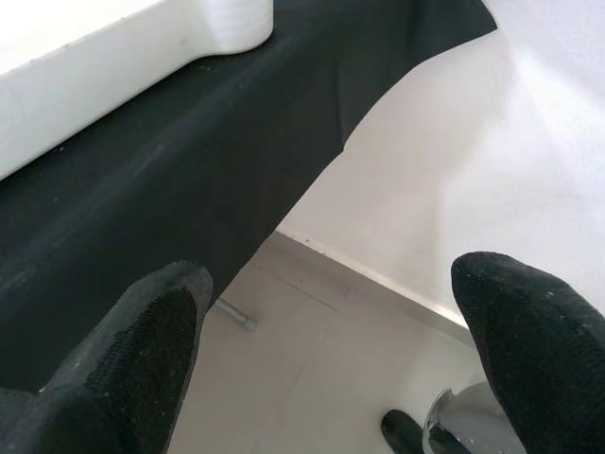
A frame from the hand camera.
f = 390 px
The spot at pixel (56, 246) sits 147 mm from the camera.
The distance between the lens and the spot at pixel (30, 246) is 144 mm.
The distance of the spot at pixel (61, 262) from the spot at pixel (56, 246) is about 6 mm.
